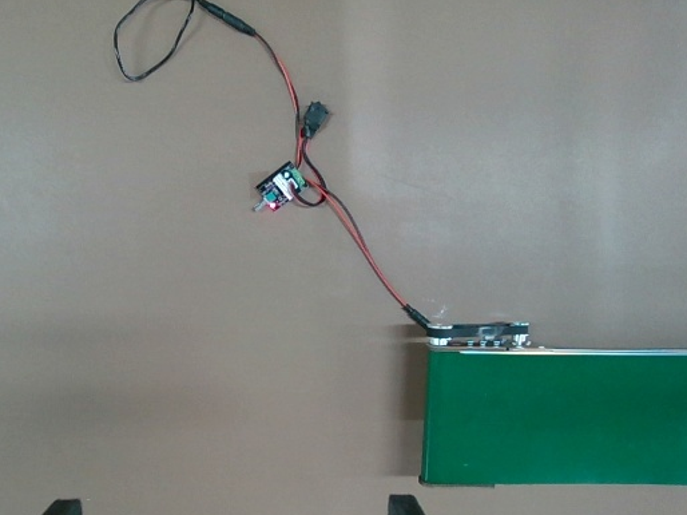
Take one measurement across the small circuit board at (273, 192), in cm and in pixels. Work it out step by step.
True size ≈ 6.5 cm
Opposite edges: (254, 207), (300, 173)
Size in pixels = √((300 − 254)² + (207 − 173)²) = 57 px
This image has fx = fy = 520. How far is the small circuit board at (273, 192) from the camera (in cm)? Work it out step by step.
Distance = focal length × true size / size in pixels = 520 × 6.5 / 57 = 59.3 cm
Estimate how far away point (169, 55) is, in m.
0.574
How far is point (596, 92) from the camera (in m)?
0.581
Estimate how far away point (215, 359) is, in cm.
62.2
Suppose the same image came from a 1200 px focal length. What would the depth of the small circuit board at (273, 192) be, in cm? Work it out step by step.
Distance = focal length × true size / size in pixels = 1200 × 6.5 / 57 = 136.8 cm
